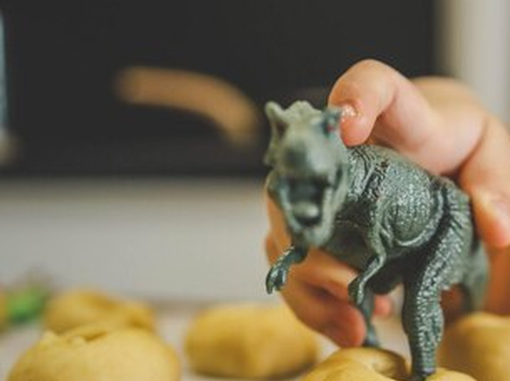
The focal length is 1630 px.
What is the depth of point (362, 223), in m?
0.411
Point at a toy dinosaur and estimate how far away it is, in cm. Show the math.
Pixel: (372, 223)
Opposite edges: (268, 106), (469, 306)
Span in pixels = √((469 - 268)² + (306 - 106)²) = 284 px
True span ≈ 7.2 cm
Distance = focal length · true span / span in pixels = 1630 · 7.2 / 284 = 41.3 cm
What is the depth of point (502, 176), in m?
0.465
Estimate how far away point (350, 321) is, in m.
0.473
